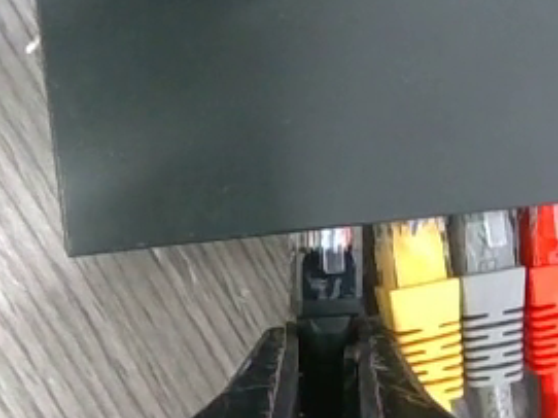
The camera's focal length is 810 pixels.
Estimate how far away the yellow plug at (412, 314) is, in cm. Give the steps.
Real size ≈ 1.4 cm
Edges: (382, 315), (460, 313)
Size in pixels = sqrt((460 - 382)^2 + (315 - 313)^2) = 78 px
Depth = focal length * real size / size in pixels = 810 * 1.4 / 78 = 14.5 cm
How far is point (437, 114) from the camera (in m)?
0.131
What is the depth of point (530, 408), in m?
0.167
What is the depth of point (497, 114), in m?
0.134
